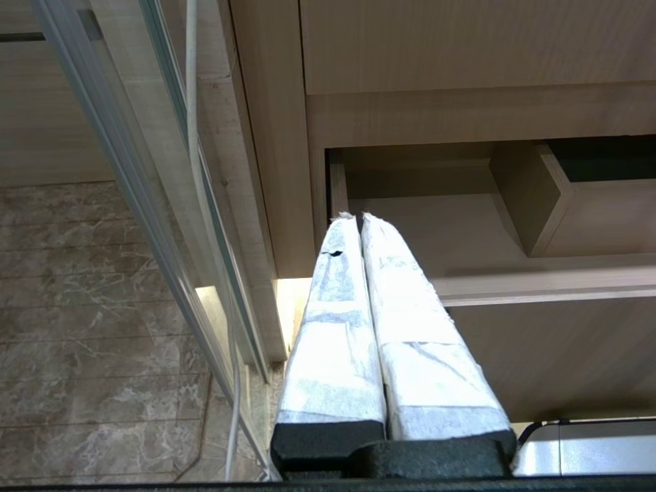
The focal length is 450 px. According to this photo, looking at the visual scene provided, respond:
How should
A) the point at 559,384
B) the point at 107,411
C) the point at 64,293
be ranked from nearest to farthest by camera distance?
the point at 559,384 → the point at 107,411 → the point at 64,293

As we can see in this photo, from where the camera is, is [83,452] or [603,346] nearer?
[603,346]

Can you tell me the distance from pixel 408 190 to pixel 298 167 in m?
0.25

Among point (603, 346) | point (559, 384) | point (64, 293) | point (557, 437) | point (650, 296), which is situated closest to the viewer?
point (650, 296)

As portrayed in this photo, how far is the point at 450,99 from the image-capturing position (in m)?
0.47

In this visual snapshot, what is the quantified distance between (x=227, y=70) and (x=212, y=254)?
15.7 cm

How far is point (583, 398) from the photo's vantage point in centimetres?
48.6

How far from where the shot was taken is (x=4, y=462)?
63.8cm

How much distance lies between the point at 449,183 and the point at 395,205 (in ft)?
0.33

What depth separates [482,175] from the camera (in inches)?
28.22

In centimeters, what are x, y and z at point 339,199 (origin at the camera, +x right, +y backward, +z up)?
(1.3, -51.4, 5.4)

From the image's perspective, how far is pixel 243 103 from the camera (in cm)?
43.3

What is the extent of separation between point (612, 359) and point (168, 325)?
27.09 inches

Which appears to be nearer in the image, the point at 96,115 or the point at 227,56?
the point at 96,115

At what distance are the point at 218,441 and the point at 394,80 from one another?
1.870 ft

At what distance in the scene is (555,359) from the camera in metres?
0.41

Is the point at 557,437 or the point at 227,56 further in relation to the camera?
the point at 557,437

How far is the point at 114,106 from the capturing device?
0.707ft

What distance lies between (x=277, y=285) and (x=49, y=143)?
73.7 centimetres

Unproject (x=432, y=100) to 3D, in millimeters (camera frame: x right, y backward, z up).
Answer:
(110, -469, 154)

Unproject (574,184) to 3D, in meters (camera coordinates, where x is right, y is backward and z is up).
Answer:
(0.299, -0.536, 0.074)

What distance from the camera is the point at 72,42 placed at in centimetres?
19.0

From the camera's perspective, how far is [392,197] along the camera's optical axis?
0.70 m
